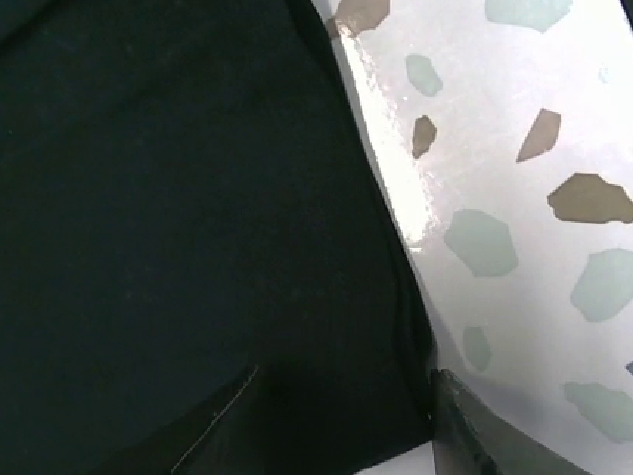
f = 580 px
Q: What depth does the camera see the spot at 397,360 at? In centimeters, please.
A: 14.6 cm
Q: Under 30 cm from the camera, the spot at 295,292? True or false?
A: True
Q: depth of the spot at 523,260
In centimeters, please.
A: 13.6 cm
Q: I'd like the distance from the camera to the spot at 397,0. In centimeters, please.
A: 14.3 cm
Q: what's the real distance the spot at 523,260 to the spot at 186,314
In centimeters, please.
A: 9.4 cm
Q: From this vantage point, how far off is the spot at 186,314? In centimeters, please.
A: 16.8 cm
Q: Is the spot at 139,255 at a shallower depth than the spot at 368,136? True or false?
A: False
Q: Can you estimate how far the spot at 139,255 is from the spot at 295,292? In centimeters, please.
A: 4.9 cm
